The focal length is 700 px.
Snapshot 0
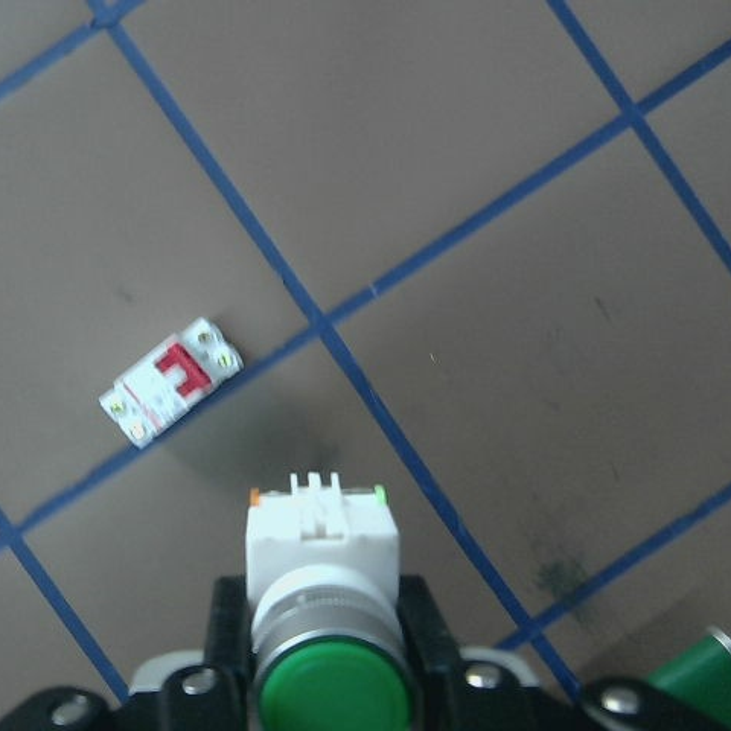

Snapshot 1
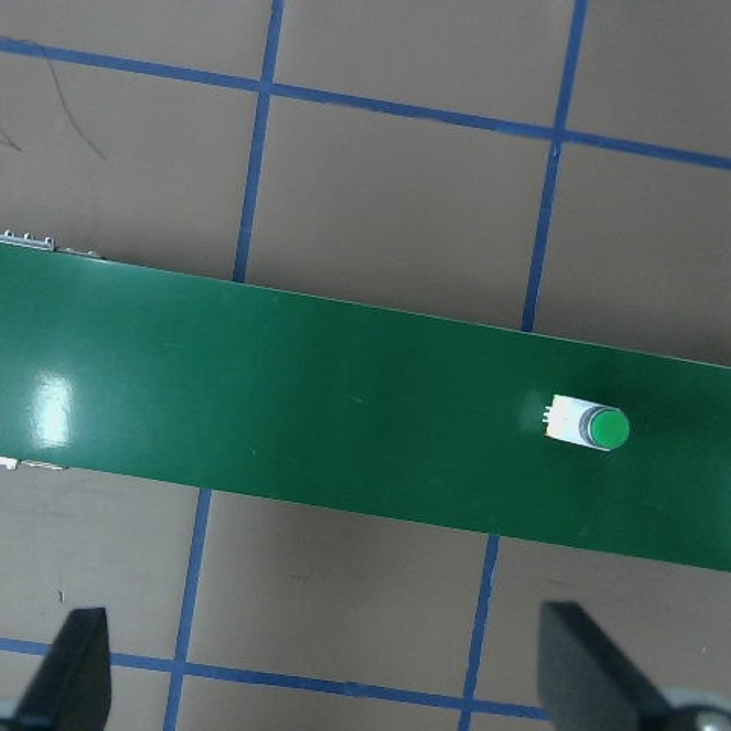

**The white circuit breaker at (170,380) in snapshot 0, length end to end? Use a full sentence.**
The span of the white circuit breaker at (170,380) in snapshot 0 along its longest direction is 8.0 centimeters.

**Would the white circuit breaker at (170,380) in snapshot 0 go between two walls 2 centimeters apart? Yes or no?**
no

